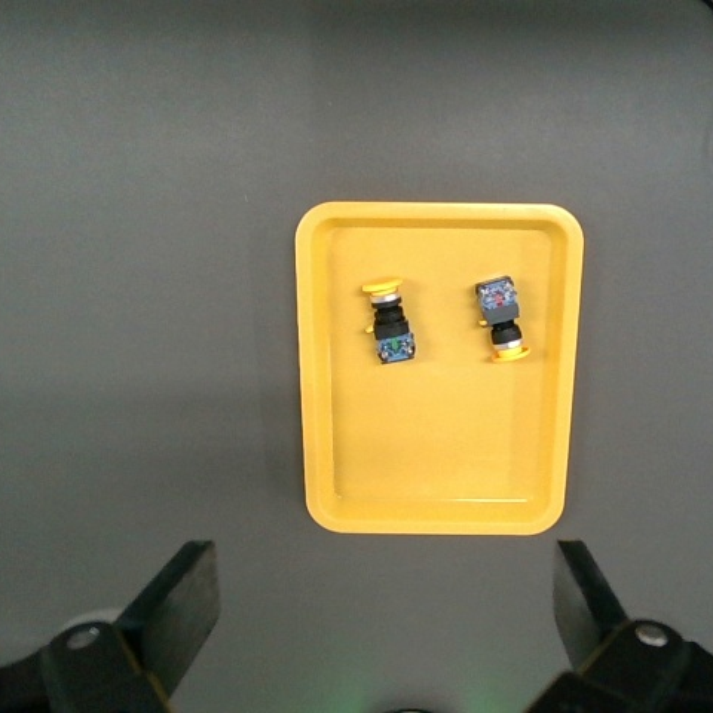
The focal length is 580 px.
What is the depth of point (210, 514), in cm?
63.0
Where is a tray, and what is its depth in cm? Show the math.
Pixel: (438, 446)
Edge pixels: (436, 534), (440, 204)
Size in the image = sqrt((440 - 436)**2 + (534 - 204)**2) = 330 px
Real size ~ 33.5 cm
Depth = focal length * real size / size in the image = 580 * 33.5 / 330 = 58.9 cm
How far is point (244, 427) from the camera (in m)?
0.60
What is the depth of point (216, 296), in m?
0.57
